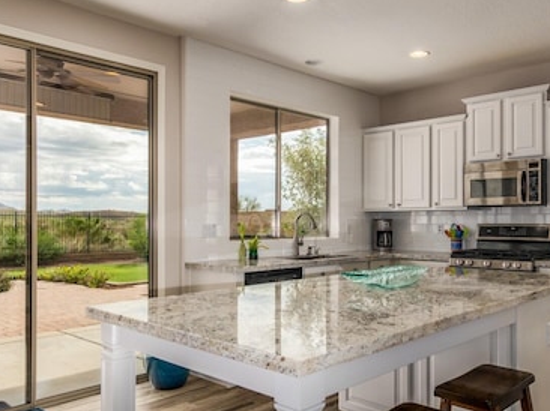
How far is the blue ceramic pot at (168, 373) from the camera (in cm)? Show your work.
Endpoints: (146, 367), (187, 380)
Physical span ≈ 30.9 cm
Span in the image = √((187 − 146)² + (380 − 367)²) = 43 px
Focal length ≈ 520 px
Depth = focal length × physical span ÷ span in the image = 520 × 30.9 ÷ 43 = 373.7 cm
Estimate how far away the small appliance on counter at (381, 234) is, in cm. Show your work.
Endpoints: (382, 218), (383, 251)
Physical span ≈ 36.7 cm
Span in the image = √((383 − 382)² + (251 − 218)²) = 33 px
Depth = focal length × physical span ÷ span in the image = 520 × 36.7 ÷ 33 = 578.3 cm
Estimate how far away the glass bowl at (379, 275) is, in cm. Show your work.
Endpoints: (344, 278), (426, 268)
Physical span ≈ 39.0 cm
Span in the image = √((426 − 344)² + (278 − 268)²) = 83 px
Depth = focal length × physical span ÷ span in the image = 520 × 39.0 ÷ 83 = 244.3 cm
